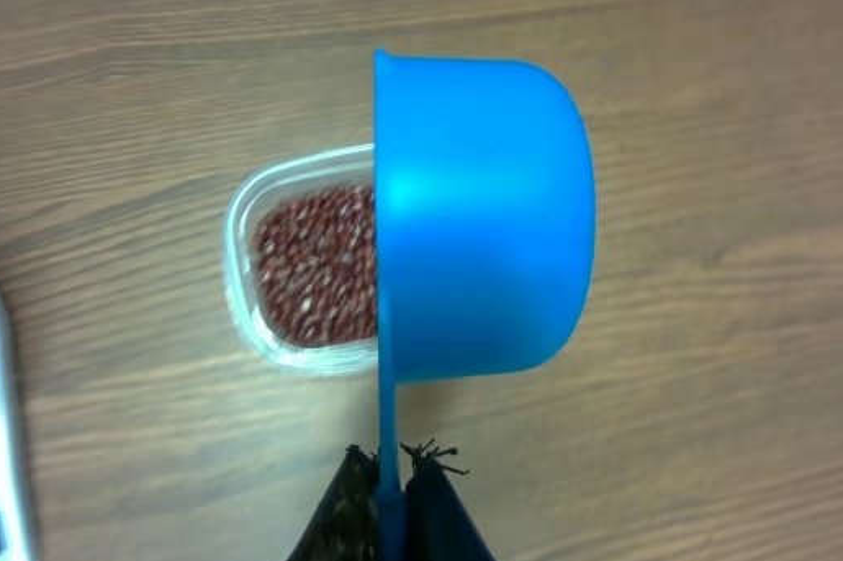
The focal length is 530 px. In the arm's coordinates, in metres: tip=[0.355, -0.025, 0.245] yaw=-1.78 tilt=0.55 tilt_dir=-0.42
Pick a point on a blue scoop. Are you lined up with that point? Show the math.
Blue scoop: pixel (485, 200)
Going straight down, the gripper lands at: (357, 382)
Offset right in the image ~ 0.013 m
Offset up in the image ~ 0.051 m
Image right, in the arm's axes = (cos(yaw), sin(yaw)) = (cos(-1.78), sin(-1.78)) = (-0.208, -0.978)
Image up, in the arm's axes = (-sin(yaw), cos(yaw)) = (0.978, -0.208)
Move = offset right * image right + offset up * image up = 0.013 * (-0.208, -0.978) + 0.051 * (0.978, -0.208) = (0.047, -0.023) m
Goal = tip + move = (0.355, -0.025) + (0.047, -0.023) = (0.402, -0.048) m
Length of the move = sqrt(0.047**2 + (-0.023)**2) = 0.052 m
Lined up (within 0.02 m)? 0.052 >= 0.02, so no
